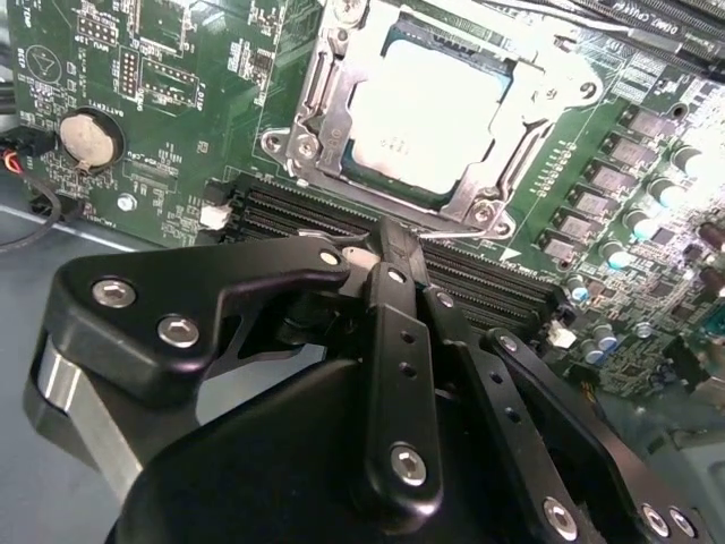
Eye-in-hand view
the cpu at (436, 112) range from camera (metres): 0.150
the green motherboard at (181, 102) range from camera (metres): 0.163
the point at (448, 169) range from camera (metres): 0.161
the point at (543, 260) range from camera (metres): 0.186
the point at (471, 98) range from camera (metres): 0.147
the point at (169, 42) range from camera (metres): 0.152
